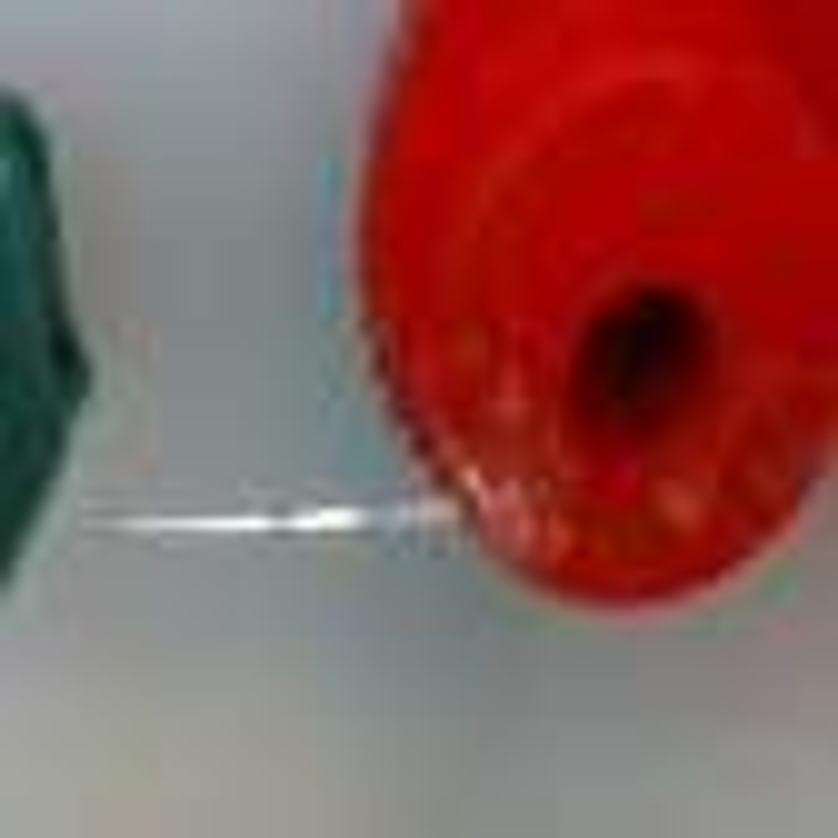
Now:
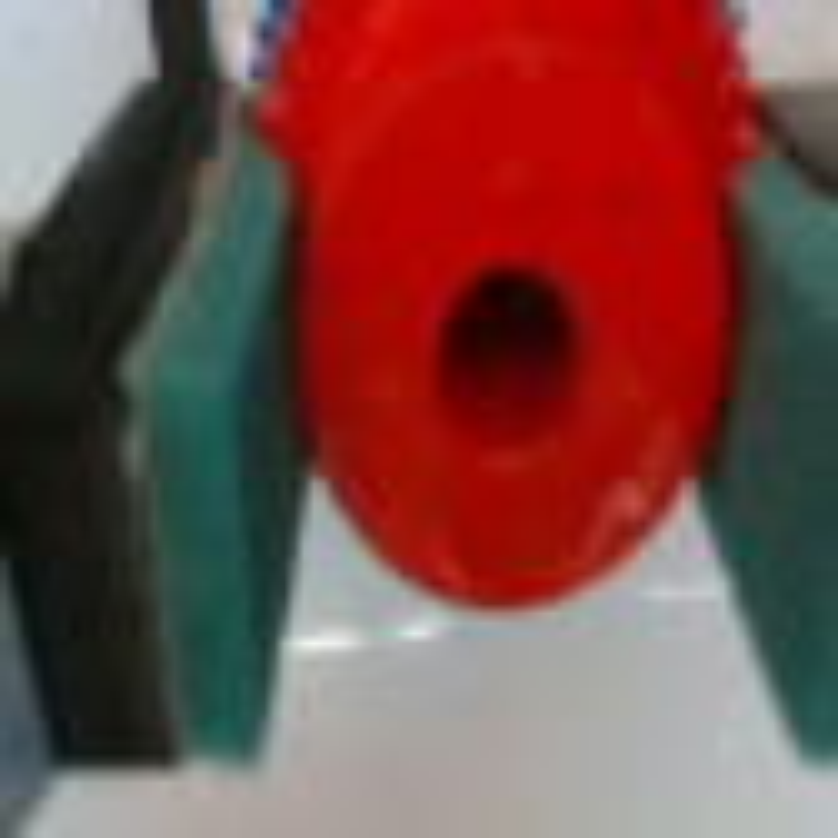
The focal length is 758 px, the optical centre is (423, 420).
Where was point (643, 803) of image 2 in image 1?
out of view
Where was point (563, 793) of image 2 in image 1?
out of view
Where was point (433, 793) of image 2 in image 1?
out of view
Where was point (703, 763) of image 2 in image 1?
out of view
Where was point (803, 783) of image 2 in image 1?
out of view
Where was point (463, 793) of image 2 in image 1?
out of view
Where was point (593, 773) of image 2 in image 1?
out of view
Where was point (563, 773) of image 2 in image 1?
out of view
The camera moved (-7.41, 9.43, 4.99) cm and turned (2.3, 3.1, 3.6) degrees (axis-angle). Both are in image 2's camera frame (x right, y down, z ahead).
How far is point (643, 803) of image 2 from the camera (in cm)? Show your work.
In image 1: out of view, so can't triangulate
Depth ≈ 37.8 cm
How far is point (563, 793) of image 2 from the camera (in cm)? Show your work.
In image 1: out of view, so can't triangulate
Depth ≈ 37.4 cm
